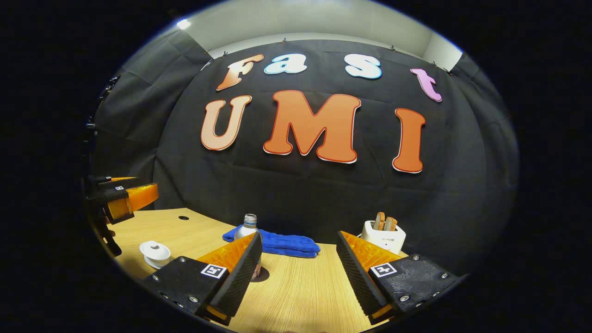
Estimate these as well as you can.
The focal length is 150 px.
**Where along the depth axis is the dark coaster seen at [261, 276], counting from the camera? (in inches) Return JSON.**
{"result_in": 10.5}

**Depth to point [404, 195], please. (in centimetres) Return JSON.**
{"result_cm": 48.4}

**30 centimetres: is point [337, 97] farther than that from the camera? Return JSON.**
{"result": true}

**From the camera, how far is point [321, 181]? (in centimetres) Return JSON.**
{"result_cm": 52.5}

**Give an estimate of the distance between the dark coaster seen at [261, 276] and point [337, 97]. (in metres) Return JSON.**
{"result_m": 0.740}

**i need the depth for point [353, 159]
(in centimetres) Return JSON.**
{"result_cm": 51.0}

